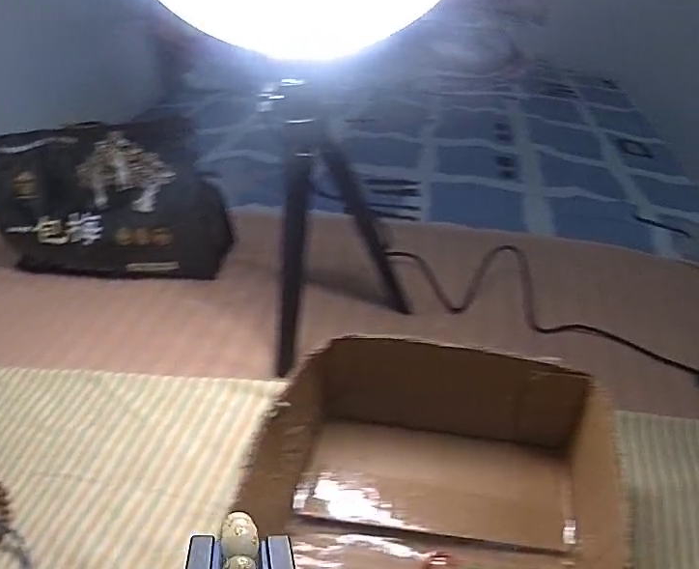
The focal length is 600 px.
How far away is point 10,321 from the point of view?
0.479 m

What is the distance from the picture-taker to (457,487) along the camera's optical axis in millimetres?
315

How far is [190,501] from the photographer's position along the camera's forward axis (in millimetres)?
314

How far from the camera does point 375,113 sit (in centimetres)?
98.3

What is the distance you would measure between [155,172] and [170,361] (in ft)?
0.549

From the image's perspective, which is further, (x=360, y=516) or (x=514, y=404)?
(x=514, y=404)

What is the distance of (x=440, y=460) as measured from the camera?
13.10 inches

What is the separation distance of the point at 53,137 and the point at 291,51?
264 mm

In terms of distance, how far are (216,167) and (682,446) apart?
0.636 m

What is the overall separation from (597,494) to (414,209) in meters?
0.435

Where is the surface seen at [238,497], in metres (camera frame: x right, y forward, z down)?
(-0.047, 0.245, 0.093)

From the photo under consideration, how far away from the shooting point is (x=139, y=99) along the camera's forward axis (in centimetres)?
112.7

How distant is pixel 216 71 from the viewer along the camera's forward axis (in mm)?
1147

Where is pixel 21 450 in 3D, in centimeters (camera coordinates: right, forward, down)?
(-22.0, 34.5, 10.7)

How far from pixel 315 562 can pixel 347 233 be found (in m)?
0.367

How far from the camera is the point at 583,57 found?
1423 mm

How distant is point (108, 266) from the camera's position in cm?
52.5

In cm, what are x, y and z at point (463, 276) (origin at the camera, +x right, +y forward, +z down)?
(10.1, 52.1, -0.9)

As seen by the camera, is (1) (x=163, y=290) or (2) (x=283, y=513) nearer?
(2) (x=283, y=513)

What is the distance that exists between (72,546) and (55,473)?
62 millimetres

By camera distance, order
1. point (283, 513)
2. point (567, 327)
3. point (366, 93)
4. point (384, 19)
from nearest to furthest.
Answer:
1. point (283, 513)
2. point (384, 19)
3. point (567, 327)
4. point (366, 93)

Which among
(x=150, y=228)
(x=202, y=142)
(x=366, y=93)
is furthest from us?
(x=366, y=93)

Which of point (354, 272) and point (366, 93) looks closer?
point (354, 272)
